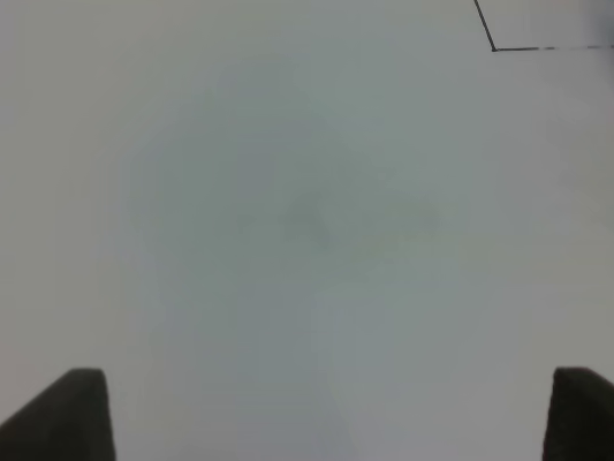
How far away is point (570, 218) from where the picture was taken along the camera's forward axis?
40.2 centimetres

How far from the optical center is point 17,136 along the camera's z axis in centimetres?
42.6

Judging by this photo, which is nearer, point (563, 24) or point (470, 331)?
point (470, 331)

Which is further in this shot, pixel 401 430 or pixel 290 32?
pixel 290 32

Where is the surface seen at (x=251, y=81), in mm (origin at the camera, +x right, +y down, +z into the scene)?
(-36, -98, 458)

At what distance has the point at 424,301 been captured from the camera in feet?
1.21

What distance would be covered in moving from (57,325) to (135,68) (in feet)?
0.61

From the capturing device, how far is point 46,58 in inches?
18.31

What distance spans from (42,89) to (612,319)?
363mm

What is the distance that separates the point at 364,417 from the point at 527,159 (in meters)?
0.19

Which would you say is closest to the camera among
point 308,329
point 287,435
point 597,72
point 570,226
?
point 287,435

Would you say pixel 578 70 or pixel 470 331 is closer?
pixel 470 331

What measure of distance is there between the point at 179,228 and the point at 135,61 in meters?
0.14

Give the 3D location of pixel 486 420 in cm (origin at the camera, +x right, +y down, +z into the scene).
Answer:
(8.5, 8.9, 33.5)

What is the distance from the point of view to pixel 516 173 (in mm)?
420

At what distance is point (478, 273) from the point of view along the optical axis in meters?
0.38

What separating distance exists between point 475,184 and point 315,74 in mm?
131

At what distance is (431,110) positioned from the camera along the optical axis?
0.45 meters

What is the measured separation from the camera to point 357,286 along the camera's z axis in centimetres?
37.4

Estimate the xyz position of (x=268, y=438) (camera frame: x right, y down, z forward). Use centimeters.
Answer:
(-1.8, 9.6, 32.7)

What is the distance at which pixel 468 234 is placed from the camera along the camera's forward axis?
0.39 metres

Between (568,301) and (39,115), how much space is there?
0.33 m

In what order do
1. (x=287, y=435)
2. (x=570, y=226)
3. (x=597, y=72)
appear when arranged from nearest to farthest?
(x=287, y=435)
(x=570, y=226)
(x=597, y=72)
